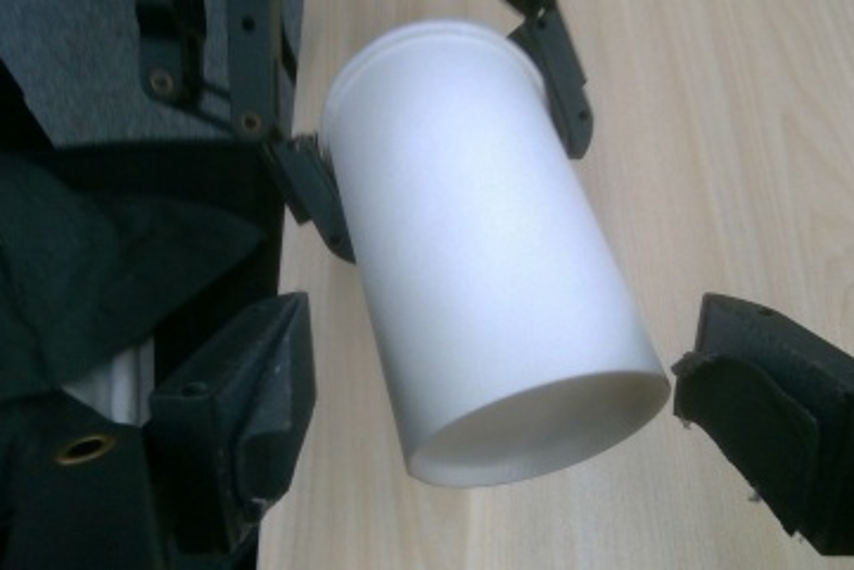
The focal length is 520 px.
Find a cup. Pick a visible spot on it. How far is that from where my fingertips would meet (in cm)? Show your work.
Where the fingertips would meet: pixel (495, 315), depth ≈ 11.2 cm
Cup: pixel (487, 274), depth ≈ 9.7 cm
Forward = object depth - fingertip depth = 9.7 - 11.2 = -1.5 cm
Right of the fingertips ≈ -0.3 cm
Down from the fingertips ≈ -0.8 cm
Straight-line distance = sqrt(forward^2 + right^2 + down^2) = sqrt((-1.5)^2 + (-0.3)^2 + (-0.8)^2) = 1.7 cm
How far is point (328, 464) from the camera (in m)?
0.184
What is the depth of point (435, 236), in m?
0.102
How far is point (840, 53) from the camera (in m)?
0.277
